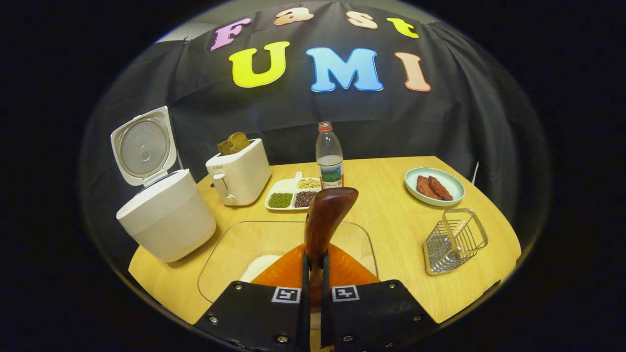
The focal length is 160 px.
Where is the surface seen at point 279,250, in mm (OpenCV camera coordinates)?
(-69, 167, 291)

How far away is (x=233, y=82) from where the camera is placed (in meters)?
0.58

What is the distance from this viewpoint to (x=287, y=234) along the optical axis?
0.33 metres

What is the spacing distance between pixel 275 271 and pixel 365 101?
76.2cm

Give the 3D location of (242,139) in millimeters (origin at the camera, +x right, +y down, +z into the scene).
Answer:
(-224, -142, 448)

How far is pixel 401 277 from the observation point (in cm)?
18.9

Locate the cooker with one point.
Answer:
(166, 214)

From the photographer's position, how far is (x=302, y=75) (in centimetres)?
58.6

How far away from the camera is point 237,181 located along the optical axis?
39.9 cm

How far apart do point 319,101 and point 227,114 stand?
482 mm

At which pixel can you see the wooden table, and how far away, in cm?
(400, 230), 29.1 cm

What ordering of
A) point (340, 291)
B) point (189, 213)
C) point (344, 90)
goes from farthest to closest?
1. point (344, 90)
2. point (189, 213)
3. point (340, 291)

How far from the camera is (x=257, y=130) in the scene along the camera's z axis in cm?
72.4

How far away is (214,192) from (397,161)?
77.3cm

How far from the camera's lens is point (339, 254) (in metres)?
0.11

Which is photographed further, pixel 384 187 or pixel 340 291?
pixel 384 187

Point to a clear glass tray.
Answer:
(234,249)

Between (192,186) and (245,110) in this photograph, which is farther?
(245,110)

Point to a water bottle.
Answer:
(328,156)

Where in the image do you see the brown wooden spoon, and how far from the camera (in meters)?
(326,214), 0.089 meters

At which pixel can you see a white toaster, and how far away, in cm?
(239, 171), 39.9 cm

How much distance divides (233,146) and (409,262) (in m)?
0.54

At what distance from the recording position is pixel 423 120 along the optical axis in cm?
61.2
